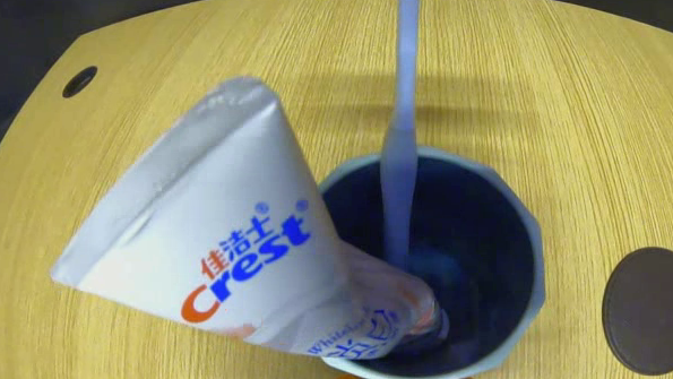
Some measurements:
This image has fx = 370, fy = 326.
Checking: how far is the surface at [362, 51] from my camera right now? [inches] 12.7 inches
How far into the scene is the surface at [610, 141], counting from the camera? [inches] 9.4 inches
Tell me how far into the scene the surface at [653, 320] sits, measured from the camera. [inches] 6.6 inches
